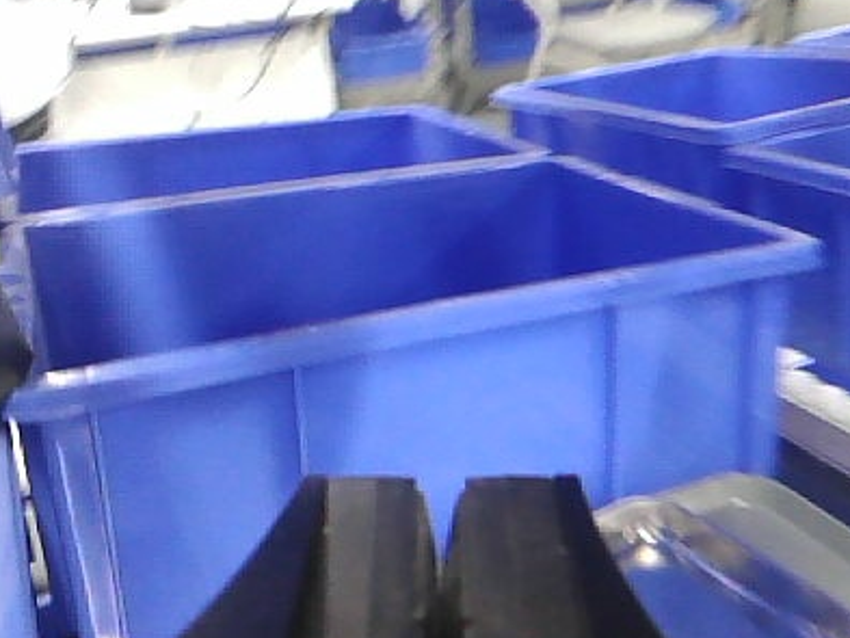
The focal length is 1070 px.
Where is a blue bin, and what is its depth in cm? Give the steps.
Position in the image: (522, 316)
Edges: (27, 450), (773, 349)
Apparent size = sqrt((773 - 27)^2 + (450 - 349)^2) = 753 px
Physical size: about 45.8 cm
Depth = focal length * physical size / apparent size = 1070 * 45.8 / 753 = 65.1 cm
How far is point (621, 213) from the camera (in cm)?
86.5
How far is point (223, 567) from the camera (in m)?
0.591
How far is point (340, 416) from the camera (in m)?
0.595
